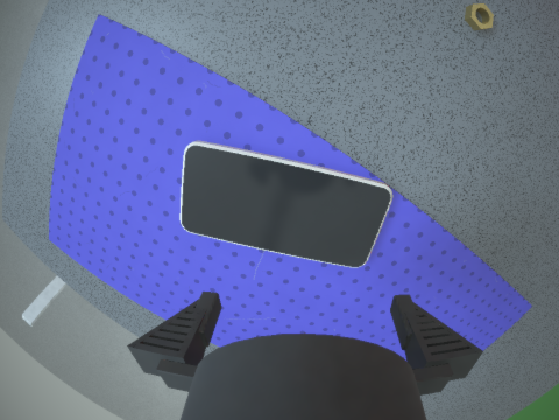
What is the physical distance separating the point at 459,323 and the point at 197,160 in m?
0.318

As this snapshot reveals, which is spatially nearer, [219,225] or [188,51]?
[188,51]

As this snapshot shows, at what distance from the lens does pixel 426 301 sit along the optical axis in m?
0.240

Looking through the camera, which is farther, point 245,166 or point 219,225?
point 219,225

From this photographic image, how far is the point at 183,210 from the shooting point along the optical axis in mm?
209

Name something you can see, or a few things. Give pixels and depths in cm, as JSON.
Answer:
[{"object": "nut", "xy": [483, 14], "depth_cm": 12.5}, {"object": "phone", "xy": [281, 204], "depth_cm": 19.9}]

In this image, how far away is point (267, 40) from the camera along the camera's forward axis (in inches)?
6.31

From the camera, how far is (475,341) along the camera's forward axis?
10.53 inches

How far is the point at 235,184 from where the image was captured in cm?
19.6

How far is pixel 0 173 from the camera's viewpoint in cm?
119.2

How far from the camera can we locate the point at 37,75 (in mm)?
176

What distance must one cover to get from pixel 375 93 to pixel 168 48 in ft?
0.491

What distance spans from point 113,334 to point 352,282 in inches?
83.87

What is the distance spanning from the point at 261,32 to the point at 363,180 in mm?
124

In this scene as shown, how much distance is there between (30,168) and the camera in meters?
0.219

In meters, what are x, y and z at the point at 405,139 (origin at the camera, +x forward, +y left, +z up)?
(0.179, -0.090, 0.051)

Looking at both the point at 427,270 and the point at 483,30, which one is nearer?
the point at 483,30

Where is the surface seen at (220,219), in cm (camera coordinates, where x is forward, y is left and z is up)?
(20.9, 4.5, -0.8)
